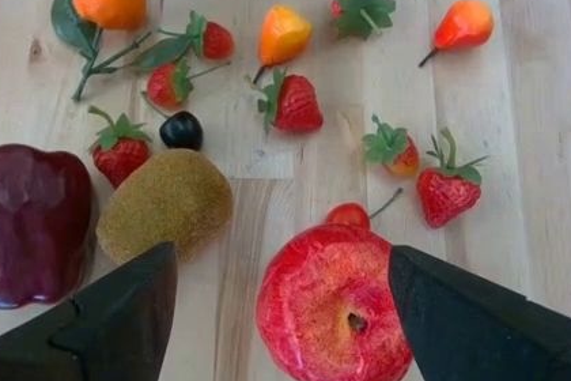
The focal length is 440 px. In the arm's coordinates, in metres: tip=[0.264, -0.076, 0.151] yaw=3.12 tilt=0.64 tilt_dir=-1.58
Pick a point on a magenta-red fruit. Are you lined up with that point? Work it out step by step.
Magenta-red fruit: pixel (335, 306)
Spot straight below the gripper: (269, 287)
Error right in the picture ≈ 0.027 m
Error up in the picture ≈ -0.009 m
Picture right, in the arm's axes = (cos(yaw), sin(yaw)) = (cos(3.12), sin(3.12)) = (-1.000, 0.022)
Picture up, in the arm's axes = (-sin(yaw), cos(yaw)) = (-0.022, -1.000)
Move = error right × picture right + error up × picture up = 0.027 × (-1.000, 0.022) + (-0.009) × (-0.022, -1.000) = (-0.027, 0.010) m
New position = tip + move = (0.264, -0.076) + (-0.027, 0.010) = (0.237, -0.066) m
Length of the move = √((-0.027)² + 0.010²) = 0.029 m
Lined up (within 0.02 m)? 0.029 ≥ 0.02, so no
